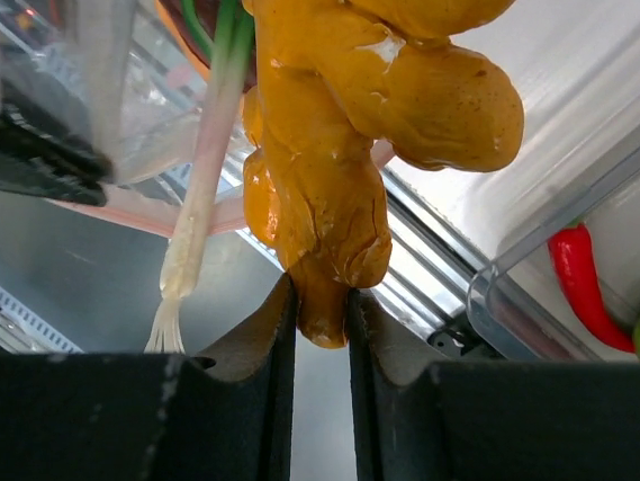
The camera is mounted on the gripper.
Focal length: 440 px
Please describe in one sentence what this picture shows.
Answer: A black two-fingered gripper holds the narrow end of a glossy, lumpy orange object above a grey surface, with a spring onion with pale roots, clear containers and a red chilli pepper nearby.
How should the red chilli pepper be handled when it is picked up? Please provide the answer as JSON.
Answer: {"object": "red chilli pepper", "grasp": "close the fingers gently across the middle of the body", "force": "light", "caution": "avoid striking the clear container wall and do not crush the skin"}
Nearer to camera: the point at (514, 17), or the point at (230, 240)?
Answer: point at (514, 17)
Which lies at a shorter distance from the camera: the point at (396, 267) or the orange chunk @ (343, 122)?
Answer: orange chunk @ (343, 122)
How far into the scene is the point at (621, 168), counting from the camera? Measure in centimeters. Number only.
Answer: 33
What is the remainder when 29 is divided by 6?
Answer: The remainder is 5.
